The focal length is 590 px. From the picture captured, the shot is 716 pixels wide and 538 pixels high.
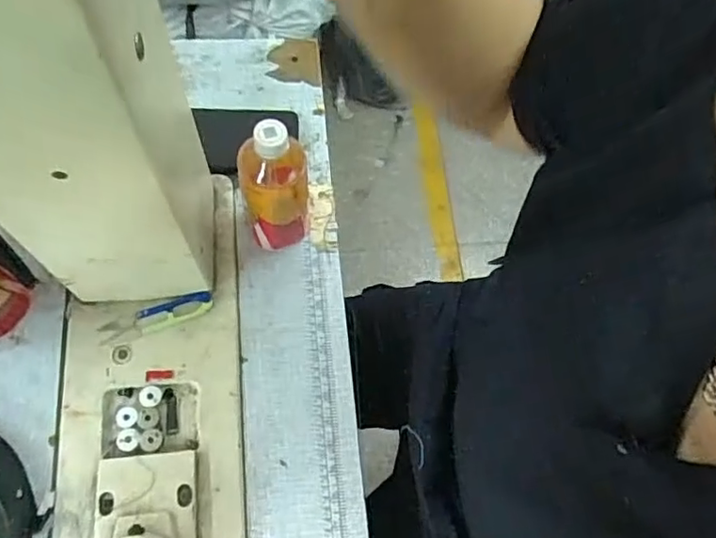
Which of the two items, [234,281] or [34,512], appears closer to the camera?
[34,512]

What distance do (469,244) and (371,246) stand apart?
247mm

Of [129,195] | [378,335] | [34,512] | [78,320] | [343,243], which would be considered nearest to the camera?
[129,195]

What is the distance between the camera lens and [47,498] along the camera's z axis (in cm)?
55.5

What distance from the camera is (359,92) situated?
59.71 inches

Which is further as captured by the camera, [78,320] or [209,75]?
[209,75]

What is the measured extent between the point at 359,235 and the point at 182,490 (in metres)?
1.007

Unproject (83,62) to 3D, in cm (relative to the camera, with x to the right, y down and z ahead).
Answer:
(-14.4, -10.8, 30.8)

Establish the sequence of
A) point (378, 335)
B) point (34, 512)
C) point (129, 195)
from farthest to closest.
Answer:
point (378, 335), point (34, 512), point (129, 195)

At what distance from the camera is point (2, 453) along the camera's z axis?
0.559 meters

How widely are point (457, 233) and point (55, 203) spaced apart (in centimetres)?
114.3

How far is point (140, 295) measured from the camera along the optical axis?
623 millimetres

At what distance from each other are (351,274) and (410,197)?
0.264 meters

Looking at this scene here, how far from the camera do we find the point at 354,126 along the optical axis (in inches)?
61.09

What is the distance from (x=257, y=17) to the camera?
48.67 inches

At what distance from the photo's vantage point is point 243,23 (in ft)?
4.105

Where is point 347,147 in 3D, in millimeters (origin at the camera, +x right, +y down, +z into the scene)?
(-27, -315, 1535)

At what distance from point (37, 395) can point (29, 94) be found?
14.67 inches

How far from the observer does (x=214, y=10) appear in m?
1.207

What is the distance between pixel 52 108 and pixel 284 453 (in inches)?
15.35

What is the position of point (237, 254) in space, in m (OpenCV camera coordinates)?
(-0.136, -0.016, 0.666)

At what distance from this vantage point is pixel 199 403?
605 mm

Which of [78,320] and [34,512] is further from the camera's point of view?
[78,320]
